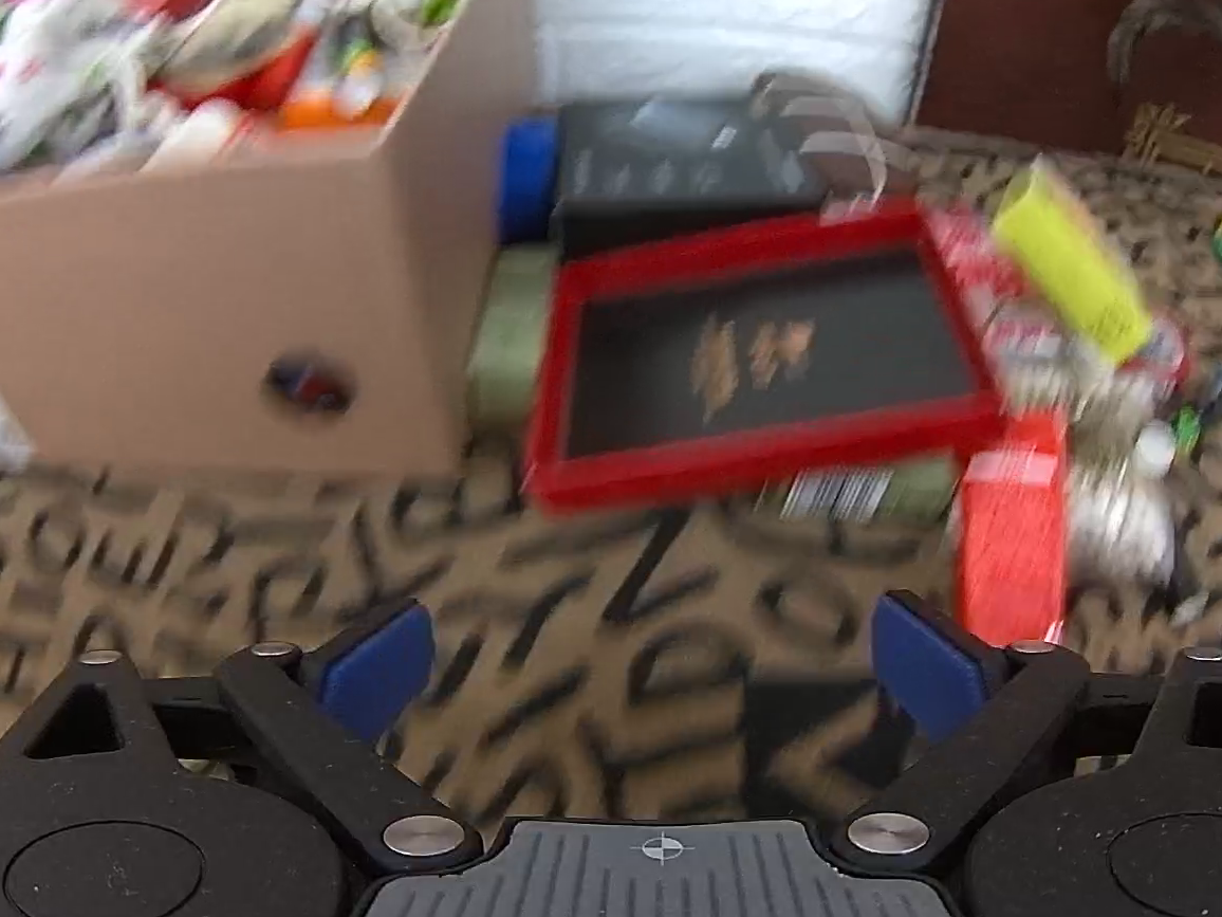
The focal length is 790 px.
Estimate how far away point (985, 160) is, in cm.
41.7
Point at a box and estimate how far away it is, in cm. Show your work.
Pixel: (715, 363)
Edge pixels: (538, 391), (968, 320)
Apparent span = √((968 − 538)² + (391 − 320)²) = 436 px
Physical span ≈ 13.7 cm
Depth = focal length × physical span / apparent span = 790 × 13.7 / 436 = 24.8 cm
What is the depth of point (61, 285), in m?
0.17
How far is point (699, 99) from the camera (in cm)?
33.5
